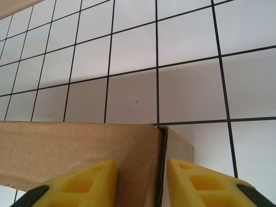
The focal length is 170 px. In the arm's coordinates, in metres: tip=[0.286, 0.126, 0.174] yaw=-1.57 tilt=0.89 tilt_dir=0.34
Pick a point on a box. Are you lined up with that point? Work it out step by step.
Box: at (78, 151)
Where the gripper would land if lowered vertically: (141, 168)
Error right in the image: about -0.044 m
Error up in the image: about 0.011 m
Image right, in the arm's axes = (cos(yaw), sin(yaw)) = (cos(-1.57), sin(-1.57)) = (0.001, -1.000)
Image up, in the arm's axes = (-sin(yaw), cos(yaw)) = (1.000, 0.001)
Move = error right * image right + error up * image up = -0.044 * (0.001, -1.000) + 0.011 * (1.000, 0.001) = (0.011, 0.044) m
New position = tip + move = (0.286, 0.126) + (0.011, 0.044) = (0.297, 0.170) m
Length of the move = sqrt(0.011^2 + 0.044^2) = 0.045 m
Lined up (within 0.02 m)? 0.045 >= 0.02, so no
